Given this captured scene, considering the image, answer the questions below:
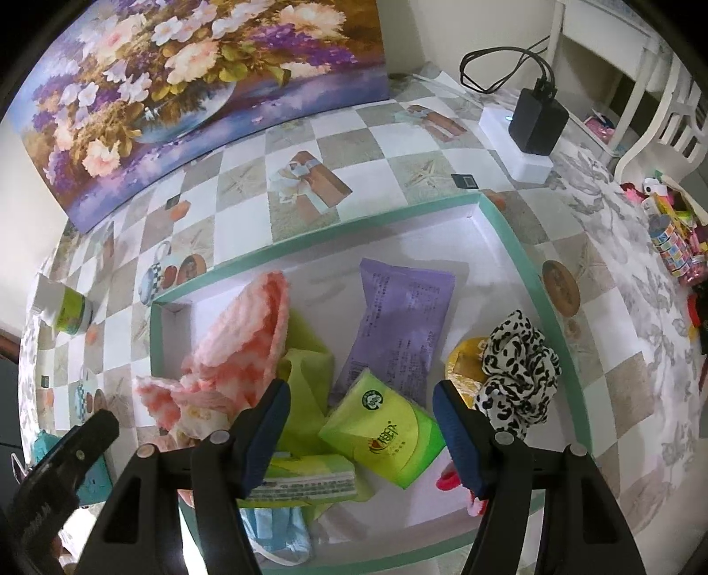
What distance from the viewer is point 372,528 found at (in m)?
0.14

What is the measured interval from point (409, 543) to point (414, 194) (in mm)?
285

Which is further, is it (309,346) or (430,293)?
(309,346)

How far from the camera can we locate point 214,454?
0.208ft

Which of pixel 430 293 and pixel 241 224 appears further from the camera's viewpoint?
pixel 241 224

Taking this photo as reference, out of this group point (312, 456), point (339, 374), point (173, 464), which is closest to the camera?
point (173, 464)

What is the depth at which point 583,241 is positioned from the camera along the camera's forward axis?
0.661ft

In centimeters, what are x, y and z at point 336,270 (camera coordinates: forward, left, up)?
(20.7, 1.7, 3.2)

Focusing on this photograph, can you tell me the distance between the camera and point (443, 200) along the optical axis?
0.627 feet

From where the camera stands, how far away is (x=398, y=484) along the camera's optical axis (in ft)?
0.45

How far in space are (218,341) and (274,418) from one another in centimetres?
9.9

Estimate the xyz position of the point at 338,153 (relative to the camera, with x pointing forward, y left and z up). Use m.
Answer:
(0.255, 0.021, 0.169)

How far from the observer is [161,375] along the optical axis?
17.4 centimetres

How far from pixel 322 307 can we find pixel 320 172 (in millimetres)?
147

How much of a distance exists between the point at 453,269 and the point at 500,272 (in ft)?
0.13

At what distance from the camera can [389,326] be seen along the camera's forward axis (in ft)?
0.54

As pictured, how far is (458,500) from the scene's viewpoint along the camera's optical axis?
146 mm

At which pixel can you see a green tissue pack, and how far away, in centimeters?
(385,438), 13.6 centimeters
